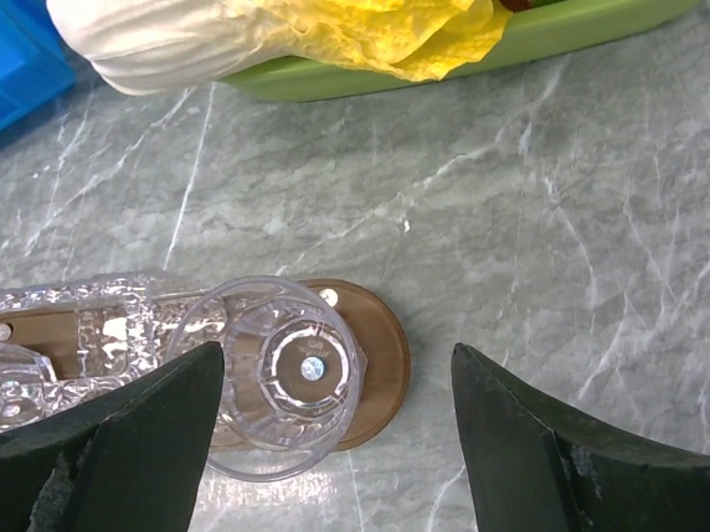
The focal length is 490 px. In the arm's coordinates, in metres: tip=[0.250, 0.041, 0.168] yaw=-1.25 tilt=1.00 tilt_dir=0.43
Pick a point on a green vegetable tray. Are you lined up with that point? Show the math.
Green vegetable tray: pixel (570, 25)
Where the gripper would land, going straight down: (387, 354)
Offset right in the image: about 0.099 m
Offset up in the image: about 0.166 m
Image right, in the arm's axes = (cos(yaw), sin(yaw)) = (cos(-1.25), sin(-1.25)) = (0.315, -0.949)
Image up, in the arm's axes = (-sin(yaw), cos(yaw)) = (0.949, 0.315)
Move = offset right * image right + offset up * image up = 0.099 * (0.315, -0.949) + 0.166 * (0.949, 0.315) = (0.189, -0.042) m
Goal = tip + move = (0.250, 0.041) + (0.189, -0.042) = (0.439, -0.001) m
Distance to move = sqrt(0.189^2 + (-0.042)^2) = 0.194 m
Lined up (within 0.02 m)? 0.194 >= 0.02, so no
